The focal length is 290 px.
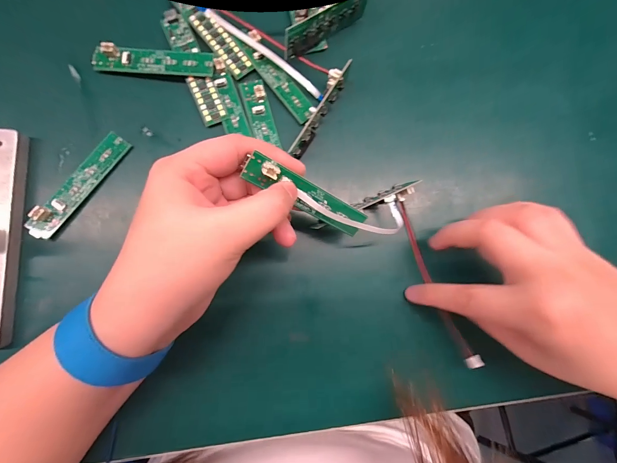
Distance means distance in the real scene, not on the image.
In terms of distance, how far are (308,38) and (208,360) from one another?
0.236 meters

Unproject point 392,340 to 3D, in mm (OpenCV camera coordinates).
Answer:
(61, 80, 209)

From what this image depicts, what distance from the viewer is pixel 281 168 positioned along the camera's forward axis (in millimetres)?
160

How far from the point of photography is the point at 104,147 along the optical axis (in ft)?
0.646

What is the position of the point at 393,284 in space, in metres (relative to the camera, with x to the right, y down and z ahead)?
(0.065, 0.041, 0.220)

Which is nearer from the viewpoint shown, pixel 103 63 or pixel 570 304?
pixel 570 304

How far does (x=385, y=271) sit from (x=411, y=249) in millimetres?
26

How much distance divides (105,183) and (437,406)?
0.272 m

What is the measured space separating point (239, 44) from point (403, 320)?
0.238 metres

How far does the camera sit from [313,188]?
0.560 ft

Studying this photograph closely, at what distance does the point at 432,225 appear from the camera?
0.227 meters

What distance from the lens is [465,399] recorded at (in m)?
0.187

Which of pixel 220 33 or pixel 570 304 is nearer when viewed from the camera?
pixel 570 304

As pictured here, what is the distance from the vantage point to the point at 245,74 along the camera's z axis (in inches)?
8.48

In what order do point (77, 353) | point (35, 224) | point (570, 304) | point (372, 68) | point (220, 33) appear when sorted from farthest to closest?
point (372, 68)
point (220, 33)
point (35, 224)
point (570, 304)
point (77, 353)

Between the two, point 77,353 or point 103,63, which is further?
point 103,63

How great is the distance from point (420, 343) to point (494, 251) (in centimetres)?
8.5

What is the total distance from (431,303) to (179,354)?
167 millimetres

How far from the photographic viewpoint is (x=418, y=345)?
206 millimetres

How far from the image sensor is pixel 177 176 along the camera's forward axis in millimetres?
140

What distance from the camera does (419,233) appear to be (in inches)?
8.85

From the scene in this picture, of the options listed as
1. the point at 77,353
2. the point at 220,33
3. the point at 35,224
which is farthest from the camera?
the point at 220,33

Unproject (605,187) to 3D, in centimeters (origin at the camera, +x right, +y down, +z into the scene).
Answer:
(44.8, -6.5, 44.2)
